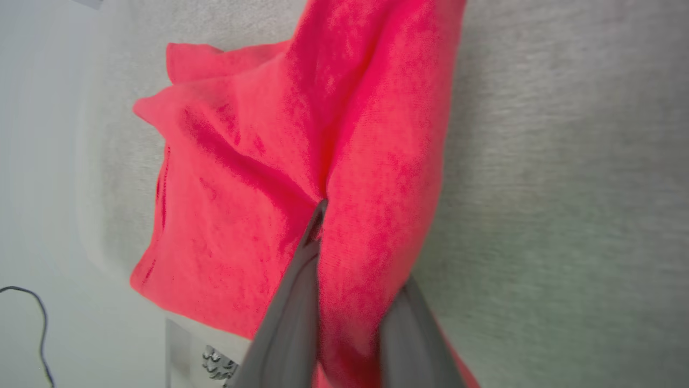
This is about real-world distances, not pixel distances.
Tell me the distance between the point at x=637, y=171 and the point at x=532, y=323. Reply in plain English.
I'd say 6 cm.

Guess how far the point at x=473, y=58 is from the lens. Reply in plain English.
The camera is 10 cm from the point at x=473, y=58.

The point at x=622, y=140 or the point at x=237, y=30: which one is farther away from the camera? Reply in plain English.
My answer is the point at x=237, y=30.

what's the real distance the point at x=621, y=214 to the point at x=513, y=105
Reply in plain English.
The distance is about 5 cm.

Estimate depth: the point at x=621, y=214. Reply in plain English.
It's about 8 cm away.

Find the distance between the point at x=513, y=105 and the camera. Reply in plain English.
That's 9 cm.

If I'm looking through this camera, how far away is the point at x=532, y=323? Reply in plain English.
About 10 cm from the camera.

